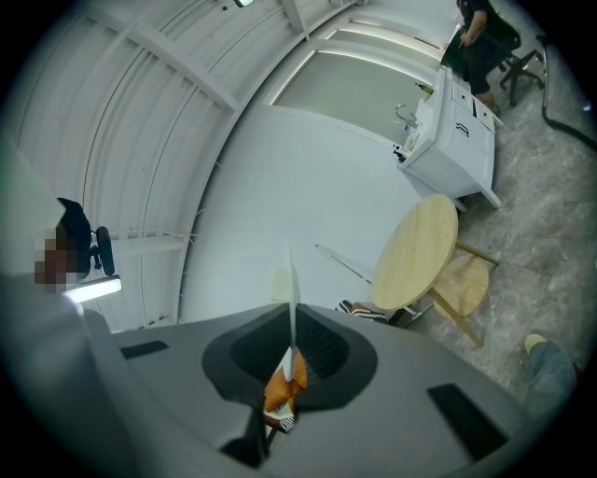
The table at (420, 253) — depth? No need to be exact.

0.43 meters

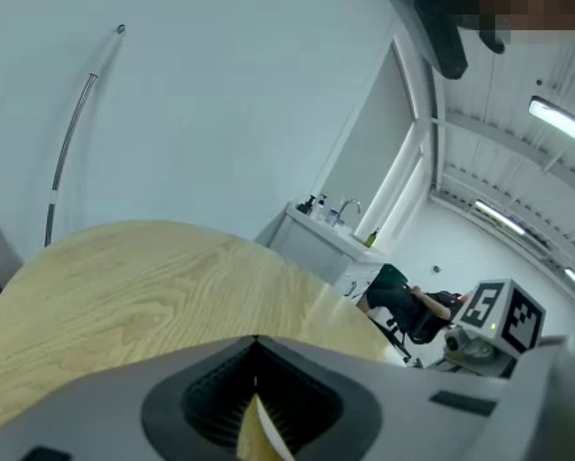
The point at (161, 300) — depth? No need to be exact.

0.19 meters

